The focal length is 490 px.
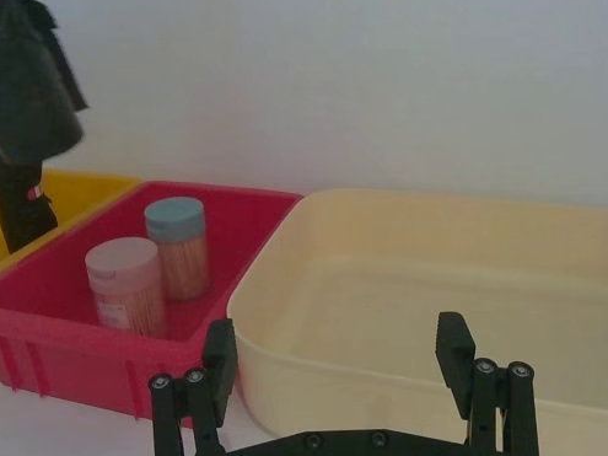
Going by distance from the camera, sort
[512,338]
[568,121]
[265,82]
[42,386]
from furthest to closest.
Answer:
1. [265,82]
2. [568,121]
3. [512,338]
4. [42,386]

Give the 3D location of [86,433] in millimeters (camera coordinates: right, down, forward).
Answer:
(-139, 131, 312)

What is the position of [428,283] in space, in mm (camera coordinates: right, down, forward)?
(118, 53, 461)

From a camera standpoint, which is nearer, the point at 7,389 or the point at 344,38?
the point at 7,389

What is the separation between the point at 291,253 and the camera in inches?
16.69

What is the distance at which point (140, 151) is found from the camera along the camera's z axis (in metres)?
0.59

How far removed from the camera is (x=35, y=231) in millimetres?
482

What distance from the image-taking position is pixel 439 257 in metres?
0.48

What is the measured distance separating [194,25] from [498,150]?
0.34 m

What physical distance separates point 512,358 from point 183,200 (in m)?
0.30

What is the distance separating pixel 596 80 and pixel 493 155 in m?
0.11

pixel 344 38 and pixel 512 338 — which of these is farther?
pixel 344 38

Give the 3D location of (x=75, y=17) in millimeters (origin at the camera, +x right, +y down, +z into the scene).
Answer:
(-253, -233, 534)

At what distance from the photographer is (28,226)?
47.6 centimetres

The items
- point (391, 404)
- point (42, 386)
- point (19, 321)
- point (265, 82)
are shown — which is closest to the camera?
point (391, 404)

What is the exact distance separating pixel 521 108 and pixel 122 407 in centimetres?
42.5

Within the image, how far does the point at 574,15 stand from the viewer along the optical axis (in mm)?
415

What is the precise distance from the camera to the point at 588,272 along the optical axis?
449mm

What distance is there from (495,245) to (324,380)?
28.0cm

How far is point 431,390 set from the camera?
233 mm

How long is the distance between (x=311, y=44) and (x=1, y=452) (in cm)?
41.8

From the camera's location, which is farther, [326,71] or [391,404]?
[326,71]

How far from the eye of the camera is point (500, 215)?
1.483ft
